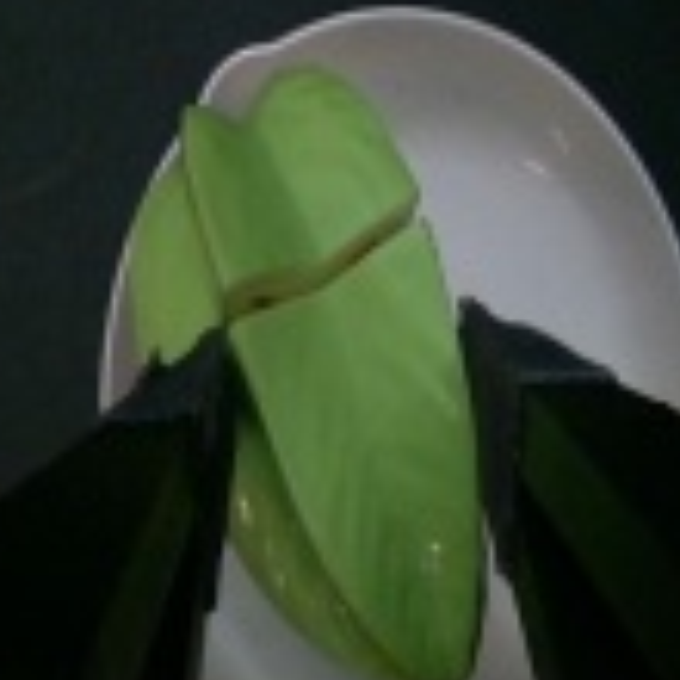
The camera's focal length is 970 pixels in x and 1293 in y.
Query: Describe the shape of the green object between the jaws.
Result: Long, ridged and rounded at the ends
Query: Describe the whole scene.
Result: A green, ridged object with a brownish groove across it lies in a white, rounded dish. Two dark gripper jaws reach in from the lower left and lower right, on either side of it. The surface around the dish is dark.
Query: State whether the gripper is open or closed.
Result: The gripper is open, with its two dark jaws spread apart.
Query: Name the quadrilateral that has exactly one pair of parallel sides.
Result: A trapezoid (trapezium in British English)
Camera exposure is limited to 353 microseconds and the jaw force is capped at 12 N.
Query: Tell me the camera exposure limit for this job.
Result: The camera exposure limit is 353 microseconds.
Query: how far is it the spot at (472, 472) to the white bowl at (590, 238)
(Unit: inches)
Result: About 3.7 in.
